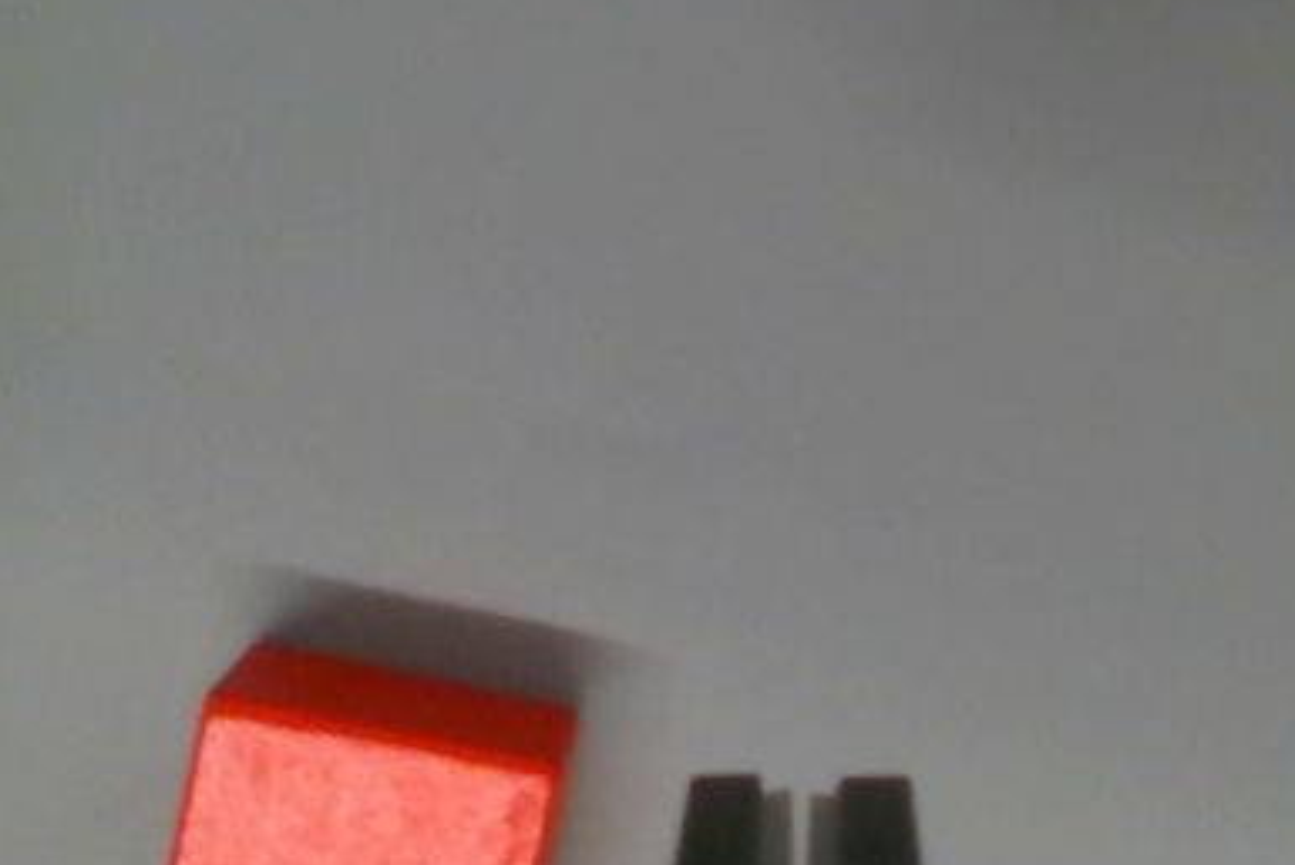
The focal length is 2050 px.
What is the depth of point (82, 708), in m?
0.273
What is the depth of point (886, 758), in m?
0.274
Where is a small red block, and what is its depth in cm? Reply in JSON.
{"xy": [364, 799], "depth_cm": 25.3}
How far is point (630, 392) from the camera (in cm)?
27.1
